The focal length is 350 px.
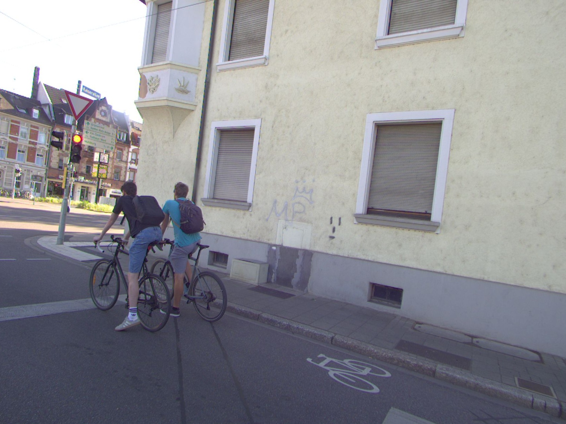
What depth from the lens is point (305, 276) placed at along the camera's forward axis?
724cm

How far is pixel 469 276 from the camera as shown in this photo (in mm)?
5886

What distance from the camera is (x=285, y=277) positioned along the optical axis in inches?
293

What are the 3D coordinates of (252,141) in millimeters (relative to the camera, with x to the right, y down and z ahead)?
(-744, -1631, 8465)

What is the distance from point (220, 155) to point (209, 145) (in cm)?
41

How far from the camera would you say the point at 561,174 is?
544cm

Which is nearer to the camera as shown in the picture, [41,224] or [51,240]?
[51,240]

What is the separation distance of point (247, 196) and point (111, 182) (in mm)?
62910

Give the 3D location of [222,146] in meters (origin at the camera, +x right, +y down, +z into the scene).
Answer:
(-1.54, -1.62, 8.90)

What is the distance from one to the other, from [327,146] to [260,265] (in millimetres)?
2789

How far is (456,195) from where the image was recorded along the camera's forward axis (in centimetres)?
607

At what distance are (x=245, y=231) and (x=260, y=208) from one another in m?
0.67

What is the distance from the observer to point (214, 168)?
890cm

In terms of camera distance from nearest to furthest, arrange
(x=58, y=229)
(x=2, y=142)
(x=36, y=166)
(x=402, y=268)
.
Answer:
(x=402, y=268) < (x=58, y=229) < (x=2, y=142) < (x=36, y=166)

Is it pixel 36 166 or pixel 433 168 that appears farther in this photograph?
pixel 36 166

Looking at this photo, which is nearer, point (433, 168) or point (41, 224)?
point (433, 168)

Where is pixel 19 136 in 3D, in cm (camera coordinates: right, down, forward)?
(-3854, -1060, 5024)

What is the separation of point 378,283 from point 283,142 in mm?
3516

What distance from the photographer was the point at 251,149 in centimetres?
844

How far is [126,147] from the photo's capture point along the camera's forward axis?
6523 cm

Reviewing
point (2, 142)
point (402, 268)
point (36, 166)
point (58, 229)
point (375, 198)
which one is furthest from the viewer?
point (36, 166)

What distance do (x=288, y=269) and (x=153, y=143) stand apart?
18.2 ft

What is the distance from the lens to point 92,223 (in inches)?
767
